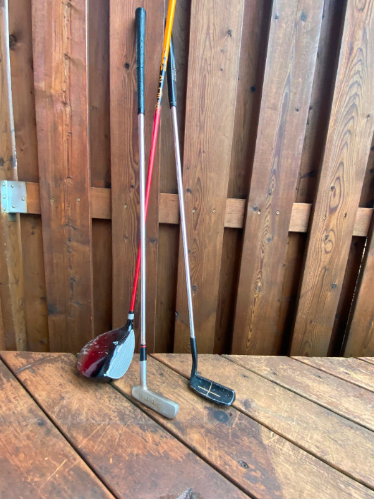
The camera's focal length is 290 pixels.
| camera depth of the golf club at [141, 390] | 62.8 cm. |
| the silver steel shaft at [183, 216] length | 55.3 cm. |
| est. length of the golf club at [141, 390] | 83.2 cm. |
